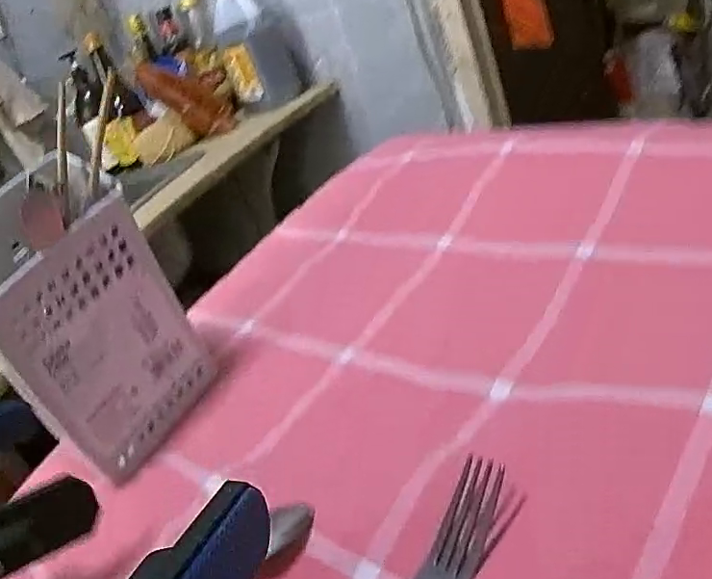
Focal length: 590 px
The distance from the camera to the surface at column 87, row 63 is 1.007m.
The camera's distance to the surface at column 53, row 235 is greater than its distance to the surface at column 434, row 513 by 0.066m.
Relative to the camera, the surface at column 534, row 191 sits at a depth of 0.385m.
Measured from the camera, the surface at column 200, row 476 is 0.298m away.
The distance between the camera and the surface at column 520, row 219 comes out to 0.372m.
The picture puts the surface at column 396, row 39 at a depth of 0.856m.
